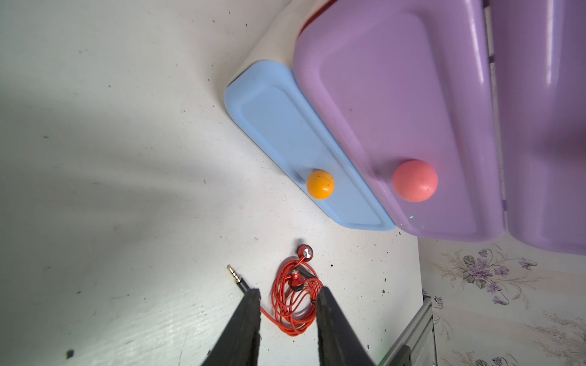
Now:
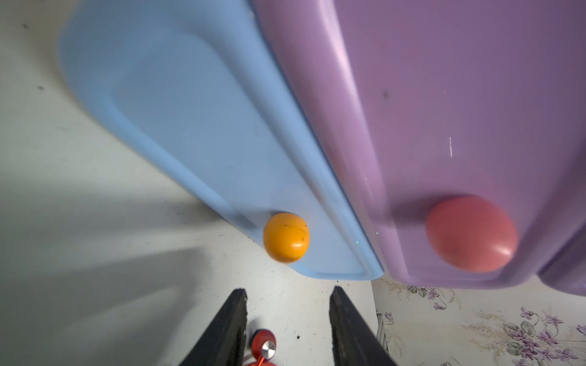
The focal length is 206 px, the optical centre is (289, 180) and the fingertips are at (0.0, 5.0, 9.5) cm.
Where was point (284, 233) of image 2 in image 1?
[318, 181]
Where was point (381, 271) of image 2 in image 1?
[392, 222]
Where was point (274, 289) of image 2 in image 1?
[315, 227]
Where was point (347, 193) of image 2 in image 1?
[349, 158]
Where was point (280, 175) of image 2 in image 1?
[313, 147]
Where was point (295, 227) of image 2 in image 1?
[324, 177]
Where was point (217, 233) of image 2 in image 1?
[281, 182]
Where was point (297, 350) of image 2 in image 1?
[330, 274]
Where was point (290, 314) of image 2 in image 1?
[326, 248]
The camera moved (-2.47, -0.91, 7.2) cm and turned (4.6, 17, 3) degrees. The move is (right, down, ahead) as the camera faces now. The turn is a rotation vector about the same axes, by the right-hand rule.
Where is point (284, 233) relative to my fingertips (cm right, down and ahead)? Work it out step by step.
In image 1: (318, 181)
Lens distortion: small
With the camera's turn undone = (318, 181) rotated by (-4.6, -17, -3) degrees = (257, 198)
Parallax in y = 198 - 233 = -35 px
Pixels from centre = 198 - 180 = 18 px
Depth = (focal length * move down - pixels from centre * move ahead) / parallax = (206 * (-0.91) - 18 * 7.2) / (-35) = (-187.46 - 129.6) / (-35) = -317.06 / (-35) = 9.1 cm
Right of the camera = (x - centre x) * depth / focal length = (284 - 289) * 9.1 / 206 = -0.2 cm
Down from the camera = (y - centre y) * depth / focal length = (233 - 180) * 9.1 / 206 = 2.3 cm
Offset = (right, down, depth) - fingertips = (-0.2, 2.3, 9.1) - (0.0, 5.0, 9.5) = (-0.2, -2.7, -0.4) cm
Between the fingers? no
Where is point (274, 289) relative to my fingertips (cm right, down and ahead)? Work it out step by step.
In image 1: (315, 227)
Lens distortion: small
With the camera's turn undone = (315, 227) rotated by (-4.6, -17, -3) degrees = (256, 245)
Parallax in y = 245 - 289 = -44 px
Pixels from centre = 245 - 180 = 65 px
Depth = (focal length * move down - pixels from centre * move ahead) / parallax = (206 * (-0.91) - 65 * 7.2) / (-44) = (-187.46 - 468) / (-44) = -655.46 / (-44) = 14.9 cm
Right of the camera: about -1.1 cm
Down from the camera: about 7.4 cm
Offset = (right, down, depth) - fingertips = (-1.1, 7.4, 14.9) - (0.0, 5.0, 9.5) = (-1.1, 2.4, 5.4) cm
Between the fingers? no
